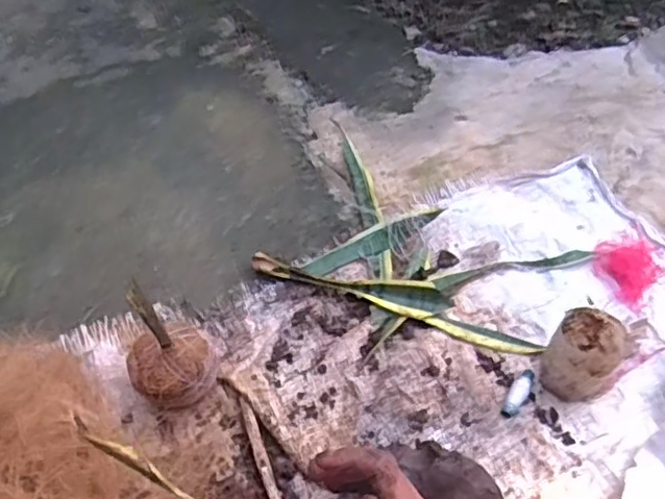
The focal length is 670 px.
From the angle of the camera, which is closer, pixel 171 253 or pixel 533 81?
pixel 171 253

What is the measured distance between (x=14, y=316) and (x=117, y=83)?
0.44m

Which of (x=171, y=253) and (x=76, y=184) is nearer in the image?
(x=171, y=253)

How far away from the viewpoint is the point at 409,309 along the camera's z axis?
0.80m

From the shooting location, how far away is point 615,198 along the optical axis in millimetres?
887

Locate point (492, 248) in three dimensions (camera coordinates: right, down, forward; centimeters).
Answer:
(20.4, -0.1, 85.0)

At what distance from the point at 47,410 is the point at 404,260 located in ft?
1.46

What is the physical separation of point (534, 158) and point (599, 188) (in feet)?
0.32

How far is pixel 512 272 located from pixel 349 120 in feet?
1.13

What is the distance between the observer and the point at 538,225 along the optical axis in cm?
86.6

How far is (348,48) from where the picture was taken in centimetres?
111.8

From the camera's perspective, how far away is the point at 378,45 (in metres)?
1.12

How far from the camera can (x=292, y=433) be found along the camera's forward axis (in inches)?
27.97

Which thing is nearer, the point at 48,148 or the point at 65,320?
the point at 65,320

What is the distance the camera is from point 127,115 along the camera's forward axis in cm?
104.1

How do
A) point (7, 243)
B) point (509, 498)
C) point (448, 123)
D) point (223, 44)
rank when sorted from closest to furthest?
point (509, 498)
point (7, 243)
point (448, 123)
point (223, 44)

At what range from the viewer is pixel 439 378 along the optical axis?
0.76 meters

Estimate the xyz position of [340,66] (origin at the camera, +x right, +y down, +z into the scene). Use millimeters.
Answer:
(13, -300, 1096)

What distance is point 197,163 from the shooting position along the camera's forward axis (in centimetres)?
97.8

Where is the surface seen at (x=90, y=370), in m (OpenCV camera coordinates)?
(-0.278, 0.139, 0.763)

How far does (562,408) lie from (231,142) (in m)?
0.59

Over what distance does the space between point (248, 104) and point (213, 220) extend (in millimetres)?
231

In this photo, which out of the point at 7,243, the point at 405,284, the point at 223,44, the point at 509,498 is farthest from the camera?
the point at 223,44
